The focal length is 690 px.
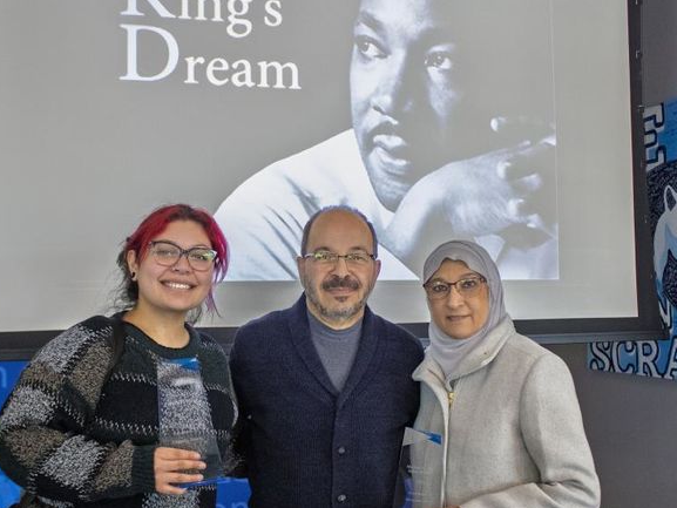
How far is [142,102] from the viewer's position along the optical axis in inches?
82.1

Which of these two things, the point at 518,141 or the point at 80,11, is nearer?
the point at 80,11

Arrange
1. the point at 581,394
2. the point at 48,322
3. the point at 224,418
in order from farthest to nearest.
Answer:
the point at 581,394
the point at 48,322
the point at 224,418

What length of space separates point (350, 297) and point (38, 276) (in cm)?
96

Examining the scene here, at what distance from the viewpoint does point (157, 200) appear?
210 centimetres

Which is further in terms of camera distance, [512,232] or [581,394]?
[581,394]

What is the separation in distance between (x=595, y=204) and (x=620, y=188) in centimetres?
12

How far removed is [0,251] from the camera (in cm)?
193

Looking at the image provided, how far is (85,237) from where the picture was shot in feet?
6.64

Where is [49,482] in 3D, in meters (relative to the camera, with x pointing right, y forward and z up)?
(-0.49, 1.15, -0.39)

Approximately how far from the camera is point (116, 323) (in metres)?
1.32

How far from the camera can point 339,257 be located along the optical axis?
1700mm

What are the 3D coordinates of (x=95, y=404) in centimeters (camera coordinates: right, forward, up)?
(-44, 123, -27)

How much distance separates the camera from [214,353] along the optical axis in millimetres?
1440

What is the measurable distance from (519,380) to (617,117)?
1.60 meters

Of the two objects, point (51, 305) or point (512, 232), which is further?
point (512, 232)

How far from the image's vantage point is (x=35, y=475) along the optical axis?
1.15 metres

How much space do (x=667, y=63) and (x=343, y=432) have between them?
218 cm

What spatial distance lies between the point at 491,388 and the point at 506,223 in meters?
1.13

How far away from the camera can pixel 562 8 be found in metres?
2.59

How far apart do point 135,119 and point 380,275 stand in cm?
93

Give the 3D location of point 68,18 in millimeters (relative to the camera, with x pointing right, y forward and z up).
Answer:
(-797, 2015, 697)

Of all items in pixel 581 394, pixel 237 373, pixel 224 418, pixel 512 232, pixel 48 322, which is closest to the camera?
pixel 224 418
